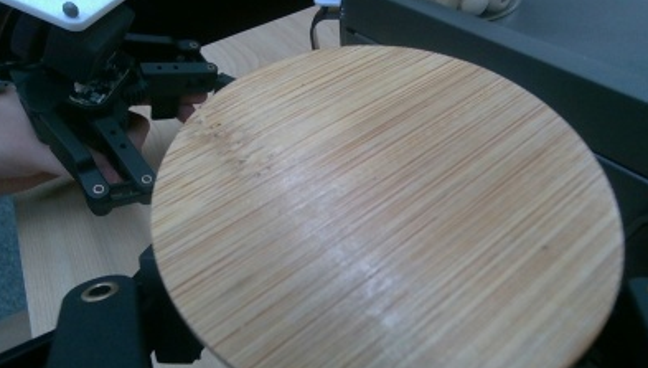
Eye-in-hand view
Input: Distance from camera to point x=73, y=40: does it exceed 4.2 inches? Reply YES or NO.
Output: YES
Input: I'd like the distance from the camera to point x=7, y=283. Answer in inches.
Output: 40.3
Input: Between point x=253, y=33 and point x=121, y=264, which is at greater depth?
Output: point x=253, y=33
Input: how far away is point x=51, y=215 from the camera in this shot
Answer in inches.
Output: 11.2
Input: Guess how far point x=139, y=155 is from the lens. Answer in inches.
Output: 6.7
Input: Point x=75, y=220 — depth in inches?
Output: 11.0
